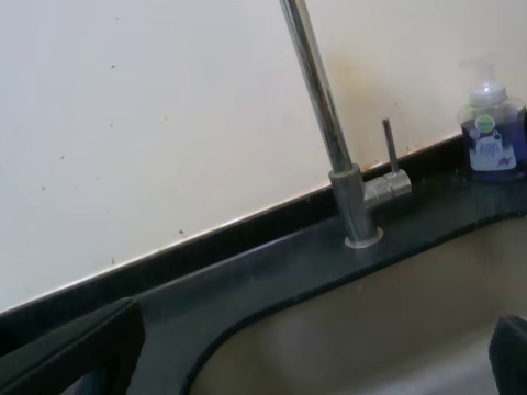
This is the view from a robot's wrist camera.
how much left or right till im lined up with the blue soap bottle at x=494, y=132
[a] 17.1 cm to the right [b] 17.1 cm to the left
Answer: [a]
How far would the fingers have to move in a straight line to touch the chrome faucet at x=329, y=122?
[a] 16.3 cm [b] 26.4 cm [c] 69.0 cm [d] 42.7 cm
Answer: [b]
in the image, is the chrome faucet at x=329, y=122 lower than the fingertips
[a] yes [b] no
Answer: [b]
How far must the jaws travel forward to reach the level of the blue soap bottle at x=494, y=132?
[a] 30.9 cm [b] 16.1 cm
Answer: [a]
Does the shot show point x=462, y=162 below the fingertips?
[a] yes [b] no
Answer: [b]
